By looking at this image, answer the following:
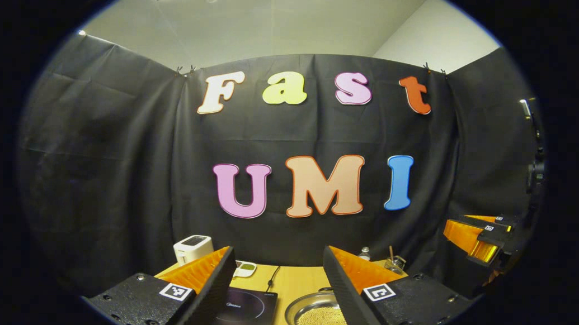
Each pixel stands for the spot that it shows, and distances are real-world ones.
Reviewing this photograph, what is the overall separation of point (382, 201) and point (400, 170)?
0.187 meters

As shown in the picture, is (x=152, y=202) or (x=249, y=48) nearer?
(x=152, y=202)

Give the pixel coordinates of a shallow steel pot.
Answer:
(316, 317)

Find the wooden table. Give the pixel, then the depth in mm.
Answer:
(300,282), 613 mm

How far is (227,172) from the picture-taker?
0.833 meters

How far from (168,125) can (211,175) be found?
1.582ft

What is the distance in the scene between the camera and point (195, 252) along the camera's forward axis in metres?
0.609

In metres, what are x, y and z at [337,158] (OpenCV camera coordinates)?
(0.210, -0.022, 0.771)

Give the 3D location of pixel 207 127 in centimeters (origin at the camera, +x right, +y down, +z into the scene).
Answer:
(-45.4, -22.9, 90.4)

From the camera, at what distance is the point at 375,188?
2.428 ft

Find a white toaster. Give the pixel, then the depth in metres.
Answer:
(193, 248), 0.629 metres

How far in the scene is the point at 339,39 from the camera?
157.9 cm

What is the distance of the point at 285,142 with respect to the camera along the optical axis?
32.14 inches

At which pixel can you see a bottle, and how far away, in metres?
(365,253), 0.614 metres

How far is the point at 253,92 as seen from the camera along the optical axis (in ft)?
2.939

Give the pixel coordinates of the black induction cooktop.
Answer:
(244, 313)

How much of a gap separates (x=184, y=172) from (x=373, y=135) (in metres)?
1.003

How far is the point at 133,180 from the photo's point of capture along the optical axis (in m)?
0.640

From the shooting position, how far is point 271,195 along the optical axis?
800 millimetres

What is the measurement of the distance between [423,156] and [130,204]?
4.866 ft

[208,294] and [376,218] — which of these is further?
[376,218]
